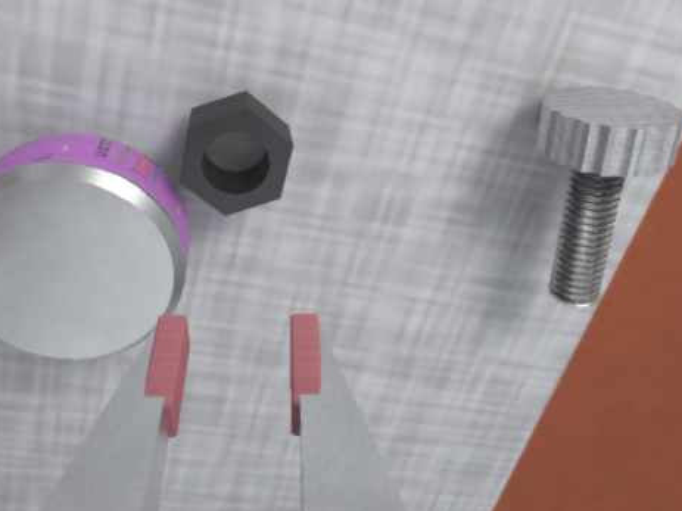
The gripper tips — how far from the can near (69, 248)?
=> about 105 millimetres
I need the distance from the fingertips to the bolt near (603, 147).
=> about 146 millimetres
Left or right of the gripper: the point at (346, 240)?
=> right
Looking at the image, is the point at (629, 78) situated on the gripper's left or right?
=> right
